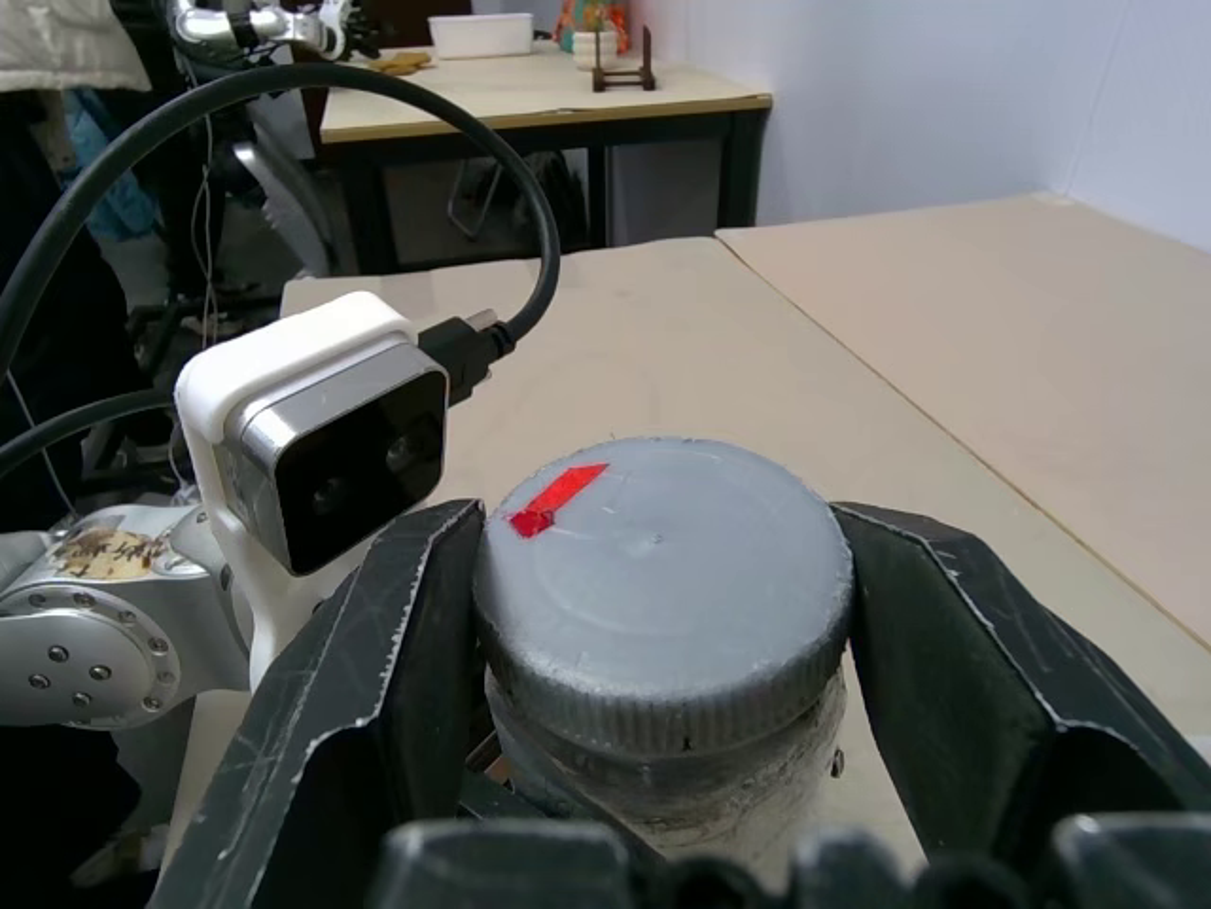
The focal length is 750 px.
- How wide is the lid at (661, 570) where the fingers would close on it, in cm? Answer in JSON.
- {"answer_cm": 4}
